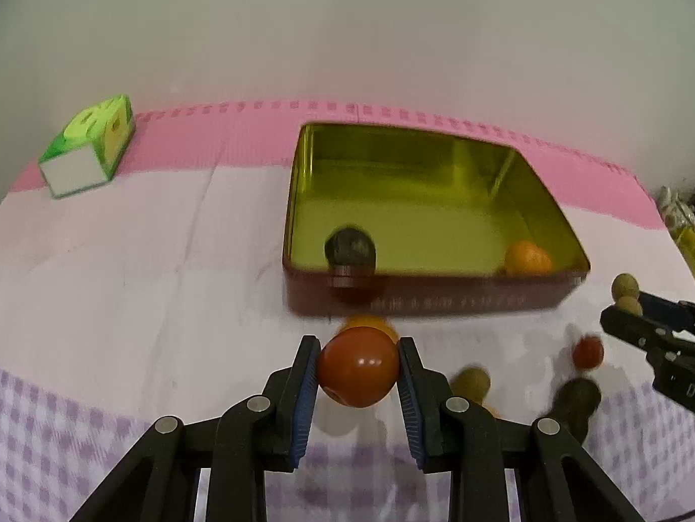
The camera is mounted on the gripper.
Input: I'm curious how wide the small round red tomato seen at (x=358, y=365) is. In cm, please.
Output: 3.0 cm
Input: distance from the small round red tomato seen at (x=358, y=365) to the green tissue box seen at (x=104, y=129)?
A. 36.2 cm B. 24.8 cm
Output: A
